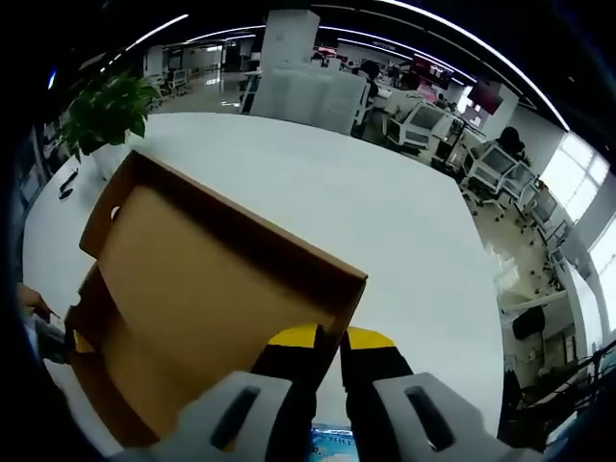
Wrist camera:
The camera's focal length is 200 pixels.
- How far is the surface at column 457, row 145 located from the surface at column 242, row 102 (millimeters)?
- approx. 3600 millimeters
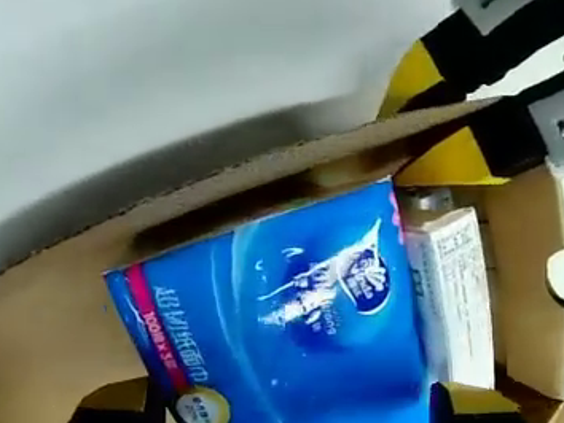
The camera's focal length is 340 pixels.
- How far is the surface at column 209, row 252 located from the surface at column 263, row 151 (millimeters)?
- approx. 82 millimeters
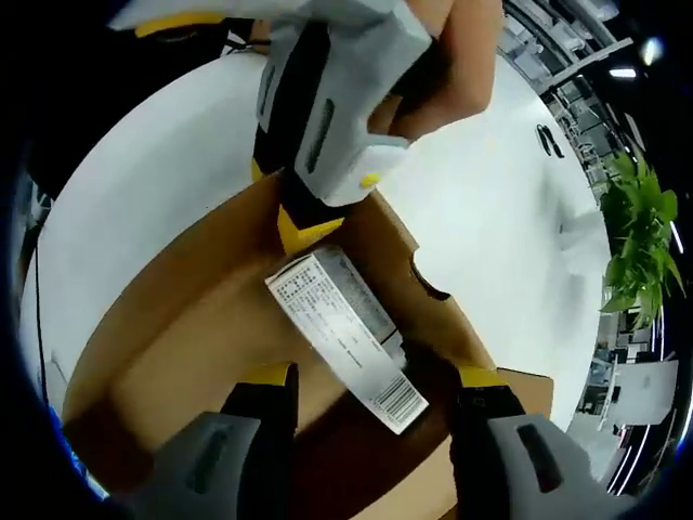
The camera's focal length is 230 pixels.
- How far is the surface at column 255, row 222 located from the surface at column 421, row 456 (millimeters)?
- approx. 157 millimeters
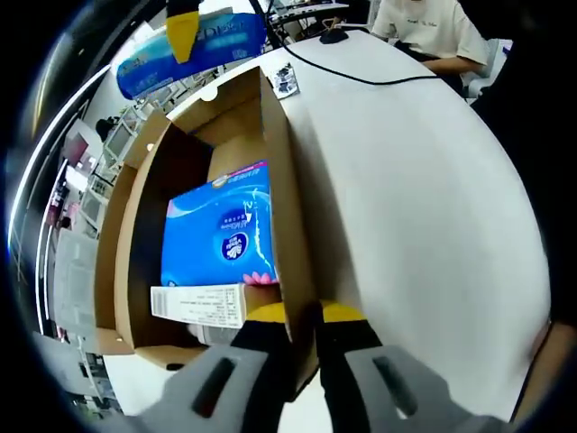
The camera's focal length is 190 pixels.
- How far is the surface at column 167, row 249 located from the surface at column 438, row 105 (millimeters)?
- approx. 373 millimeters
